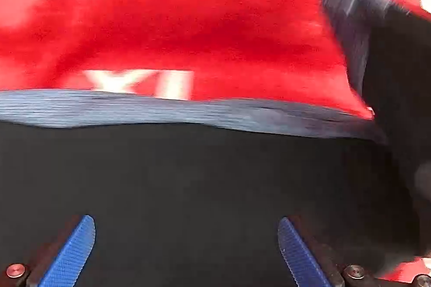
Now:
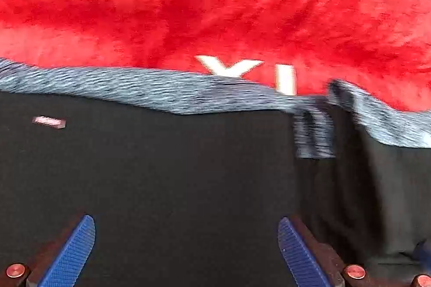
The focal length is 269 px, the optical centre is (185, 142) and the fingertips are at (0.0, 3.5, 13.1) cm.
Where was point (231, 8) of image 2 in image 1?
[104, 22]
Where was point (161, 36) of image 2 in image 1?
[52, 56]
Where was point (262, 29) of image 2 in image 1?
[143, 38]
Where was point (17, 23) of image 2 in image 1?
out of view
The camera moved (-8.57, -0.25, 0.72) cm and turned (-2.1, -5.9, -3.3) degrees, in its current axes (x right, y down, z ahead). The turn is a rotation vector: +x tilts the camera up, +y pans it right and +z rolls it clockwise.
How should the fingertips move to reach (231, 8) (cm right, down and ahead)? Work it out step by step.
Match in image 1: (104, 22)
Lens distortion: too large to triangulate
Estimated depth ≈ 22.3 cm
Right of the camera ≈ 4.2 cm
Down from the camera ≈ -12.4 cm
From the fingertips = (right, down, depth) − fingertips = (4.2, -12.4, 22.3) − (0.0, 3.5, 13.1) = (4.2, -15.9, 9.2) cm
Between the fingers? no
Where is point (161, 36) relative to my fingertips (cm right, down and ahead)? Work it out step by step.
Match in image 1: (52, 56)
Lens distortion: too large to triangulate
Estimated depth ≈ 26.0 cm
Right of the camera ≈ -2.4 cm
Down from the camera ≈ -10.9 cm
From the fingertips = (right, down, depth) − fingertips = (-2.4, -10.9, 26.0) − (0.0, 3.5, 13.1) = (-2.4, -14.4, 12.9) cm
Between the fingers? no
